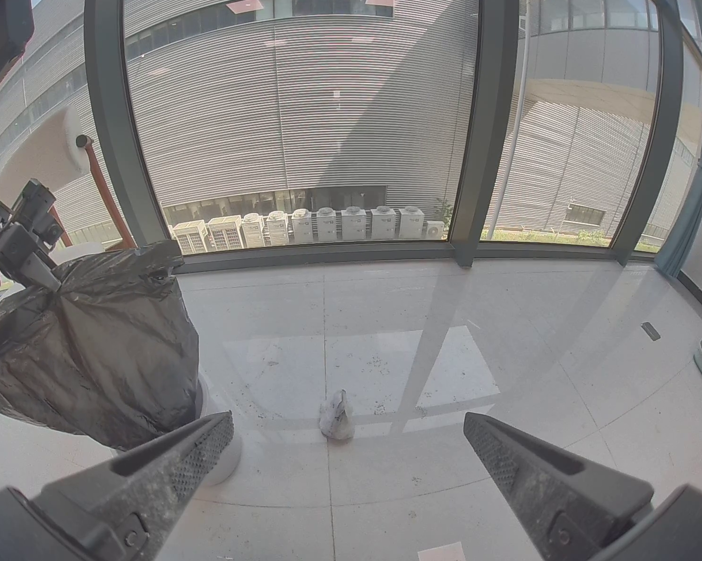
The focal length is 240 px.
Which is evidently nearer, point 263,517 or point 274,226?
point 263,517

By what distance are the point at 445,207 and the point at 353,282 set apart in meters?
0.592

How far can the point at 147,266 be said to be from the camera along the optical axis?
23.3 cm

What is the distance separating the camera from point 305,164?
963mm

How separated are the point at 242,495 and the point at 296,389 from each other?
1.003ft

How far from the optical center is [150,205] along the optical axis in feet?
2.950

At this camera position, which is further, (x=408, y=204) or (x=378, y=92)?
(x=408, y=204)

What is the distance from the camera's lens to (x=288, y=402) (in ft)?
1.948

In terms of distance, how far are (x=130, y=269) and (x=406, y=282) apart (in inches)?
36.35

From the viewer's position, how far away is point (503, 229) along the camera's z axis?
3.832 feet

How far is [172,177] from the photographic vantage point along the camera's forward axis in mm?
900

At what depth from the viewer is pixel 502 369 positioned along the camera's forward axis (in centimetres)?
64.3

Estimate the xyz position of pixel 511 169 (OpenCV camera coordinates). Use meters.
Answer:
(0.763, -0.538, 0.987)

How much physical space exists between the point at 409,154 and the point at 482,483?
1.153 meters

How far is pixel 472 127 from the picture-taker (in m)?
0.892

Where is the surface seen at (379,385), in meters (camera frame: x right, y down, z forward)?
(0.078, 0.288, 0.635)

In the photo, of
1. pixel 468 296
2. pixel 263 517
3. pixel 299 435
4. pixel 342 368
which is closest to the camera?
pixel 263 517

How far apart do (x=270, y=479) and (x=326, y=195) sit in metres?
1.029

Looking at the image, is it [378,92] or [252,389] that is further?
[378,92]

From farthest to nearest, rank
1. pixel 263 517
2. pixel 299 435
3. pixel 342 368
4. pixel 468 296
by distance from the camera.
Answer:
1. pixel 468 296
2. pixel 342 368
3. pixel 299 435
4. pixel 263 517

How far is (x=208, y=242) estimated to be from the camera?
43.31 inches

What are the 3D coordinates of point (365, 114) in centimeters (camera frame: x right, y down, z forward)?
(5.7, -66.1, 86.8)

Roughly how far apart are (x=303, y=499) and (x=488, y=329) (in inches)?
29.88
